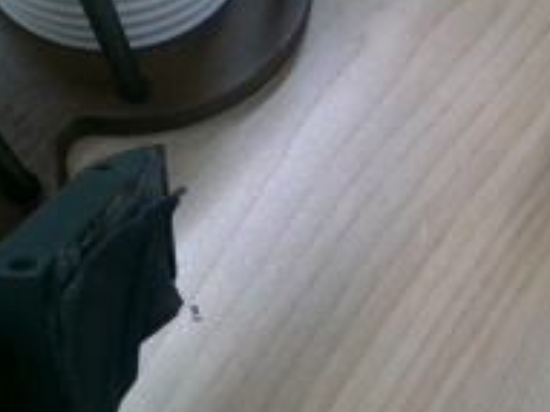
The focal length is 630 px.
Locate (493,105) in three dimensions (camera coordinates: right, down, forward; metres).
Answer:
(0.068, -0.031, 0.186)

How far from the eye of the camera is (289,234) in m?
0.169

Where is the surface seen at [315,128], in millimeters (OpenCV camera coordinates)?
(12, -23, 181)

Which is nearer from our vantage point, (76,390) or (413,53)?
(76,390)

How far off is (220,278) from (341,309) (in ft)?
0.105

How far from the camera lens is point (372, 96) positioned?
0.609ft

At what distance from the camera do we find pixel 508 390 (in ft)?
0.507

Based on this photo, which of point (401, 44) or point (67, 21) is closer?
point (67, 21)

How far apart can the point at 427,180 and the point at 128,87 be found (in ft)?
0.279

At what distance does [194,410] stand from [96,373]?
0.255 feet

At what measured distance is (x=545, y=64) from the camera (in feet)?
0.628

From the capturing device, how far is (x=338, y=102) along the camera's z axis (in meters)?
0.185

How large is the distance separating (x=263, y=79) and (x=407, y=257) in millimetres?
66

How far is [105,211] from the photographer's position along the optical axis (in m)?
0.083

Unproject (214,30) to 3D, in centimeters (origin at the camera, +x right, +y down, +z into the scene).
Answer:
(-1.7, -5.0, 18.0)

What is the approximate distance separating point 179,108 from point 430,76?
77 millimetres

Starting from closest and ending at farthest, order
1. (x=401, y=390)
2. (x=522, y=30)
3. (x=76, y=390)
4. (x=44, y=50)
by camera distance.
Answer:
1. (x=76, y=390)
2. (x=401, y=390)
3. (x=44, y=50)
4. (x=522, y=30)

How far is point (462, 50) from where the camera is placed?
0.633ft

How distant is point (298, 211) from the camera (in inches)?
6.76

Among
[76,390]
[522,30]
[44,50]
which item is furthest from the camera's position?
[522,30]

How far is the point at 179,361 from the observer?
0.515ft

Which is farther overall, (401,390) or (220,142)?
(220,142)

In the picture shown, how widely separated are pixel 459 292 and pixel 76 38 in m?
0.122
